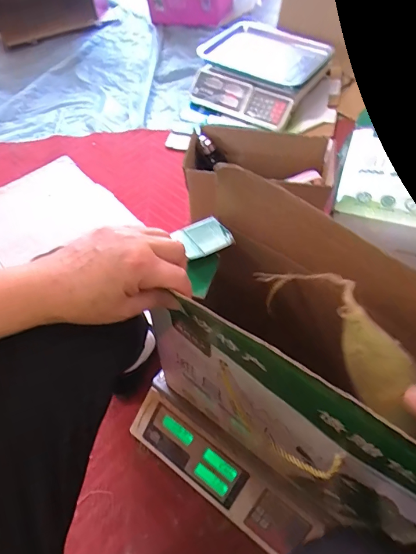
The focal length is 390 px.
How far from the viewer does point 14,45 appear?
158.3 centimetres

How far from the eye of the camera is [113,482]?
2.117 ft

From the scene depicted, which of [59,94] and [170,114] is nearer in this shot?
[170,114]

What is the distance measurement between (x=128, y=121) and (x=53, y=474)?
1.10 metres

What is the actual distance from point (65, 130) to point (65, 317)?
1.08 m

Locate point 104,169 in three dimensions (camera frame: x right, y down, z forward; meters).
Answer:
(-0.288, -0.301, 1.087)

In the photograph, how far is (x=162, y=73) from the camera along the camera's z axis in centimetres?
142.3

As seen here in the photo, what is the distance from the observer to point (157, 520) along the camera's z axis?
2.010ft

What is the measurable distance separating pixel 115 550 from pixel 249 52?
1423mm

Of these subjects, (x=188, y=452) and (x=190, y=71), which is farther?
(x=190, y=71)

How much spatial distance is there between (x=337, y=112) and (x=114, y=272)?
1132 millimetres

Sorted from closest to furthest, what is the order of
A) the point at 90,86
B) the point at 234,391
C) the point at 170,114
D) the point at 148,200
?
the point at 234,391, the point at 148,200, the point at 170,114, the point at 90,86

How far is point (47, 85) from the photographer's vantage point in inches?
54.77

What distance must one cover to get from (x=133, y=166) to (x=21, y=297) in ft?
2.85

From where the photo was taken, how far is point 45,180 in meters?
1.07

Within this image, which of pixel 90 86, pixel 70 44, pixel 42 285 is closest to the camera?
pixel 42 285

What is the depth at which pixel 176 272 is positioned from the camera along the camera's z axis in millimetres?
307

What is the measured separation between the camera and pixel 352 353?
0.31 m

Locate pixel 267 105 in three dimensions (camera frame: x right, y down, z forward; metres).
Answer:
(0.177, -0.507, 1.155)

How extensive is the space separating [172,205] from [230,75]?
512mm

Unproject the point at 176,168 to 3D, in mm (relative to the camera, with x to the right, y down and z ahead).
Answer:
(-82, -281, 1010)

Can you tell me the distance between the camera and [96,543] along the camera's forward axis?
0.60 metres

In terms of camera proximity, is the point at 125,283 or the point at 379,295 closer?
the point at 125,283
